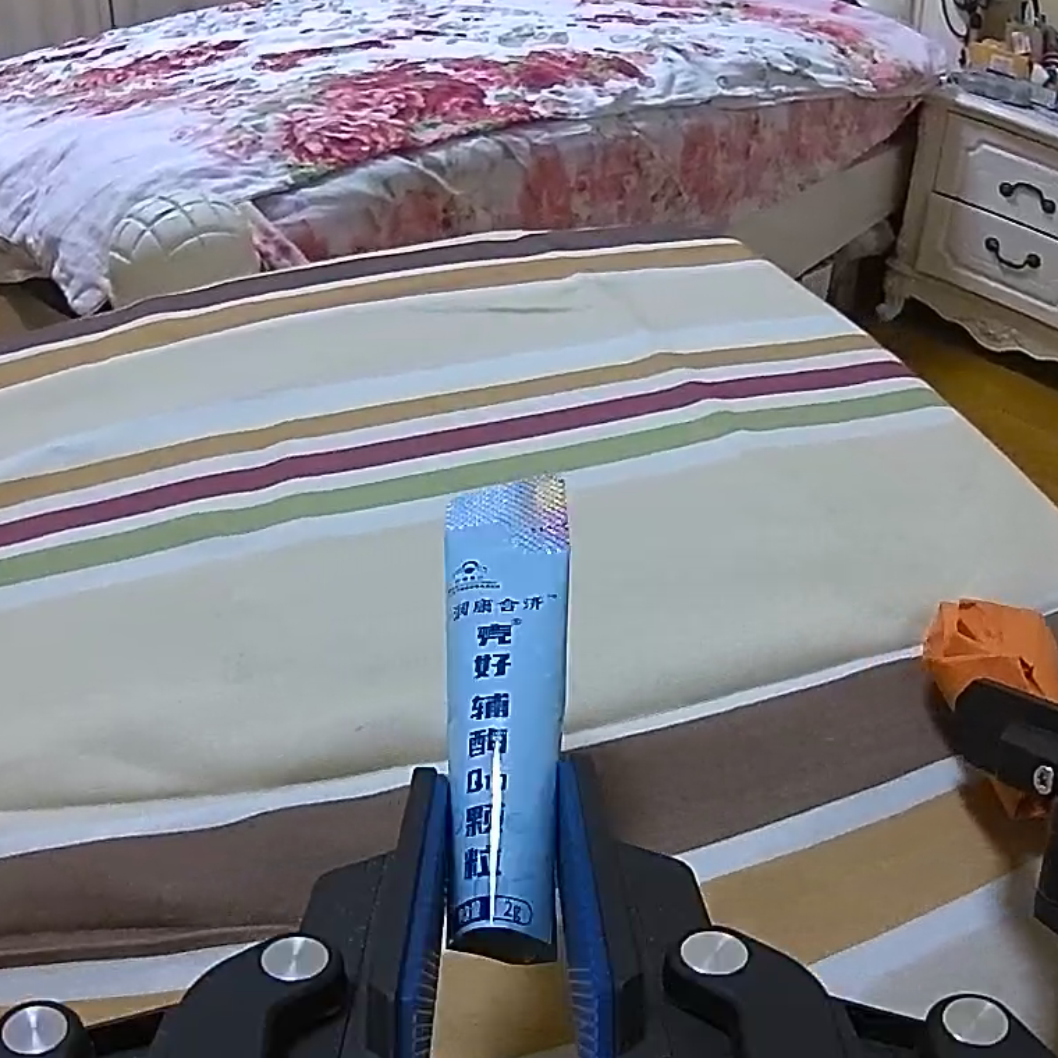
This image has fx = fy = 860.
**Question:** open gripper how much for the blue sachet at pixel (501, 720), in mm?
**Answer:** Just about 17 millimetres.

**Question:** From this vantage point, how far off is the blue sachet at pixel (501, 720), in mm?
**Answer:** The depth is 121 millimetres.

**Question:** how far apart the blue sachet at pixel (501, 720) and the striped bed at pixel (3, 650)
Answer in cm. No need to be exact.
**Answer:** They're about 16 centimetres apart.

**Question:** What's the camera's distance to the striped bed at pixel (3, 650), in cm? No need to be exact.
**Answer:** About 20 centimetres.

